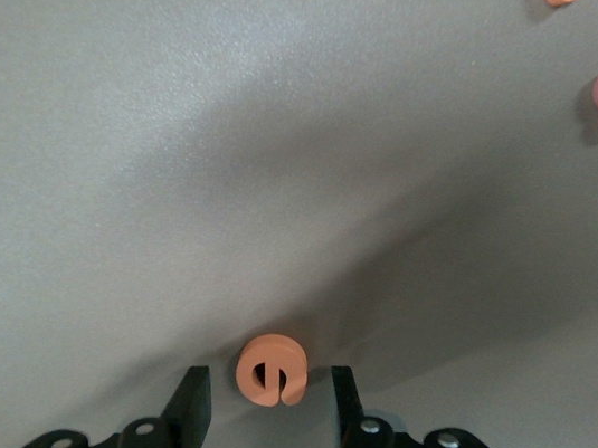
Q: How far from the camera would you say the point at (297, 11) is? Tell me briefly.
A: Looks like 13.1 cm.
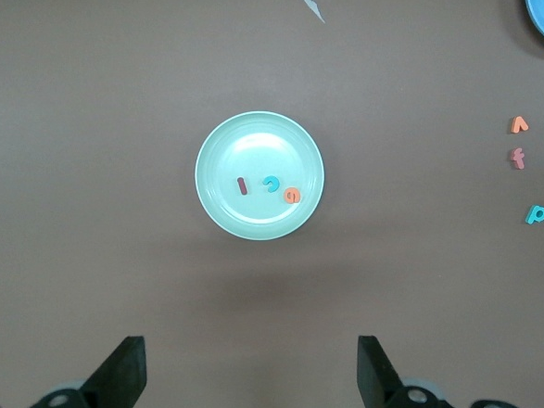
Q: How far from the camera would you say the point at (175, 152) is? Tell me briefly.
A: Looks like 57.1 cm.
